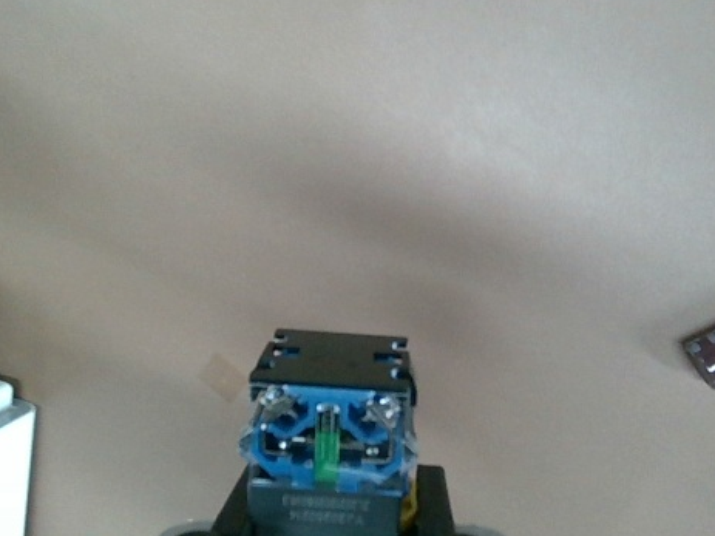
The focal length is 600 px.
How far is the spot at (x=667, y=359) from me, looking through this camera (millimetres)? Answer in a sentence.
Seen from the camera, the spot at (x=667, y=359) lies at a depth of 345 mm.
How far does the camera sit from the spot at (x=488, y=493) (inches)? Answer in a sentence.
In this image, the depth of the spot at (x=488, y=493) is roughly 15 in.
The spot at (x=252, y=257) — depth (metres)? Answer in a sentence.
The spot at (x=252, y=257) is at a depth of 0.38 m.
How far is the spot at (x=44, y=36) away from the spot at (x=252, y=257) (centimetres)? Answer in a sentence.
The vector from the spot at (x=44, y=36) to the spot at (x=252, y=257) has a length of 19 cm.
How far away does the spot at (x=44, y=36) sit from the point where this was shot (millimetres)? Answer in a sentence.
The distance between the lens and the spot at (x=44, y=36) is 384 mm.
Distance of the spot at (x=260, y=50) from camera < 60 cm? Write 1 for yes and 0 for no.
1
